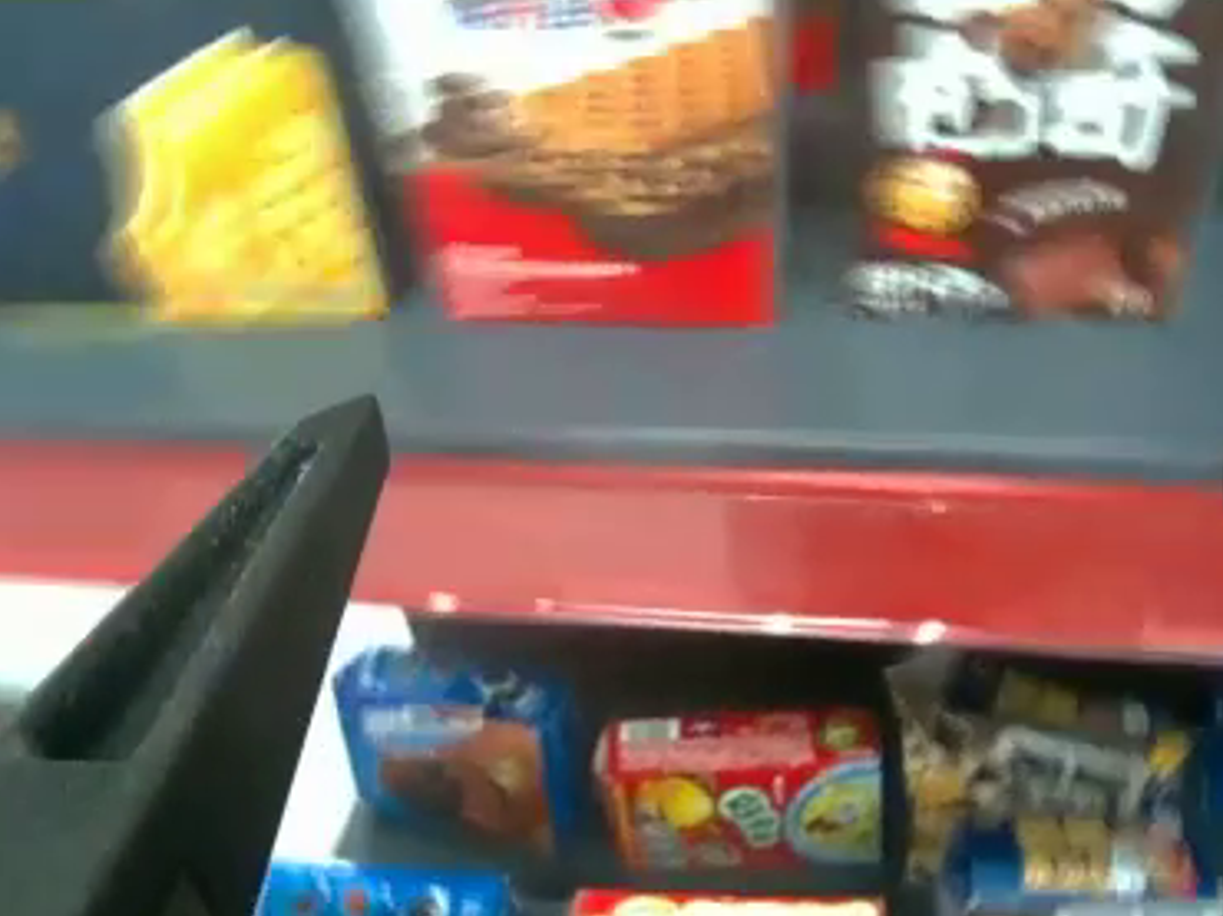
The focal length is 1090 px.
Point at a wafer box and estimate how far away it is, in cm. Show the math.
Pixel: (573, 97)
Opposite edges: (378, 110), (778, 110)
Size in pixels = 778 - 378 = 400 px
Physical size ~ 10.3 cm
Depth = focal length * physical size / size in pixels = 1090 * 10.3 / 400 = 28.1 cm
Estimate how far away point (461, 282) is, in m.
0.31
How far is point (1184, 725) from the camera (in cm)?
51.8
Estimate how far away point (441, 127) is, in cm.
27.8
